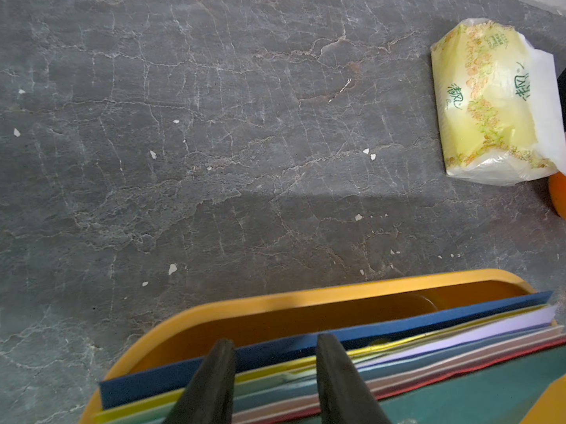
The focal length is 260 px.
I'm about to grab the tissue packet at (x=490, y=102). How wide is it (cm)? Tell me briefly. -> Something like 11.8 cm.
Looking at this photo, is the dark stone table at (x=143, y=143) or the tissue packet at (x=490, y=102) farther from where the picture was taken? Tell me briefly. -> Probably the tissue packet.
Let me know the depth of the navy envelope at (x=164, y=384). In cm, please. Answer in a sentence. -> I'd estimate 8.7 cm.
